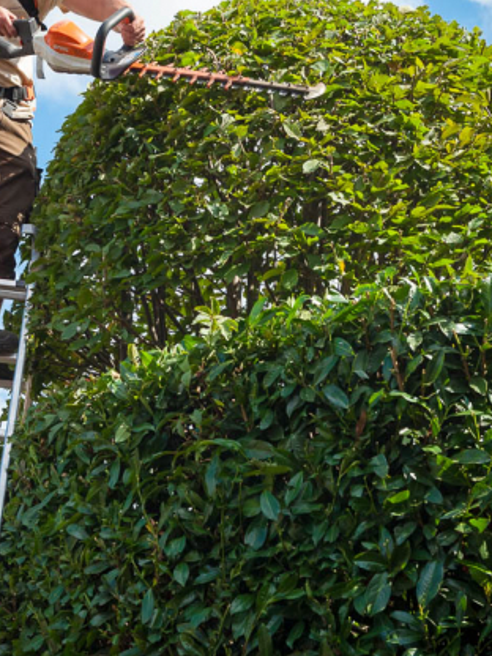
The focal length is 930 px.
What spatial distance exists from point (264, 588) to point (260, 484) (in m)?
0.29

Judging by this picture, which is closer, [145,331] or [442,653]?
[442,653]

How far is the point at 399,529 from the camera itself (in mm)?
2532

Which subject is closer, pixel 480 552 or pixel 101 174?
pixel 480 552

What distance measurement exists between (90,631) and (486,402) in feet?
4.76

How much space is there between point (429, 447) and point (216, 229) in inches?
60.3

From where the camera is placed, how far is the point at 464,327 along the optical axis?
2631mm

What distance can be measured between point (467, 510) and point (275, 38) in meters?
2.38

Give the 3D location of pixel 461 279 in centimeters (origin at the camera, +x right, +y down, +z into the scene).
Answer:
(63, -14, 277)

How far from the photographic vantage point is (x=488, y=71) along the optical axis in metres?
4.21

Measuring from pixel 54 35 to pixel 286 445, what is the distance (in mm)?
2560

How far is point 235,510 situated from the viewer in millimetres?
2794

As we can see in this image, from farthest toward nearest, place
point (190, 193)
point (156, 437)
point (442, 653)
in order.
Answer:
1. point (190, 193)
2. point (156, 437)
3. point (442, 653)

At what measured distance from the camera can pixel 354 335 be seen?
2761 millimetres

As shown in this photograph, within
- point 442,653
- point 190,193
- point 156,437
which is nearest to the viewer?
point 442,653

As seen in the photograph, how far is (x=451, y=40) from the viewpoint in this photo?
13.8 ft

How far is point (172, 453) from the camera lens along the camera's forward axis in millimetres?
2980

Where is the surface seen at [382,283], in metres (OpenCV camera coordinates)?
(0.42, -0.14, 2.89)

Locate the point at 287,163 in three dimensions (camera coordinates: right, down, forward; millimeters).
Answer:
(171, -671, 3748)

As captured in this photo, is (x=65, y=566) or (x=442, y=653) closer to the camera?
(x=442, y=653)

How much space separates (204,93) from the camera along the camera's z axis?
3.95 metres

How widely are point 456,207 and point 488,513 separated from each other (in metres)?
1.55

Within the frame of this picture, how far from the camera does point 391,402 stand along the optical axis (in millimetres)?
2654
